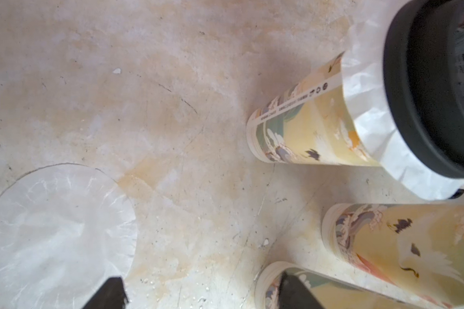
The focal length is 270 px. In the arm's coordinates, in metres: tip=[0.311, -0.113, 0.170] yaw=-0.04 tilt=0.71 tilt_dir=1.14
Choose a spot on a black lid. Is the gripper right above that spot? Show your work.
Black lid: pixel (463, 71)
Where the gripper would land: (146, 229)
Gap right in the picture: about 0.107 m
Gap up in the picture: about 0.079 m
Picture right, in the arm's axes = (cos(yaw), sin(yaw)) = (cos(-0.04), sin(-0.04)) = (0.999, -0.040)
Picture up, in the arm's axes = (-sin(yaw), cos(yaw)) = (0.040, 0.999)
Move = gap right * picture right + gap up * picture up = 0.107 * (0.999, -0.040) + 0.079 * (0.040, 0.999) = (0.110, 0.075) m
New position = tip + move = (0.311, -0.113) + (0.110, 0.075) = (0.421, -0.038) m
Length of the move = sqrt(0.110^2 + 0.075^2) = 0.133 m
Lined up (within 0.02 m)? 0.133 >= 0.02, so no
